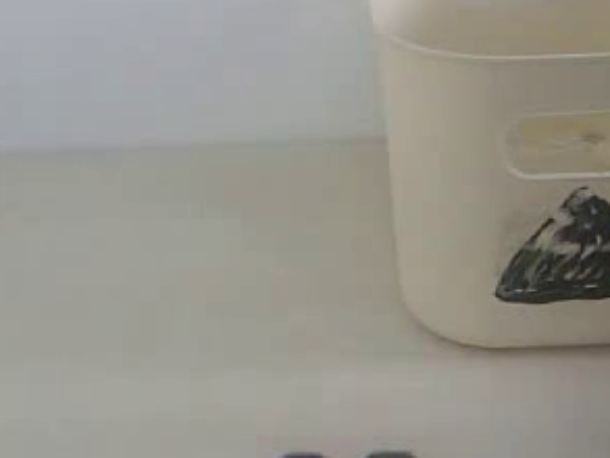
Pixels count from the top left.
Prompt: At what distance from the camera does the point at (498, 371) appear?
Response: 0.447 m

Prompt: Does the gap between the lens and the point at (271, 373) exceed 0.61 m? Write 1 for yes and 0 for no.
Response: 0

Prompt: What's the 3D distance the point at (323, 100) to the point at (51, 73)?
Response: 0.174 m

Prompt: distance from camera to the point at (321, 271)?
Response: 0.534 m

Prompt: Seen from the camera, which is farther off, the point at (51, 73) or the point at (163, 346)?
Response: the point at (51, 73)

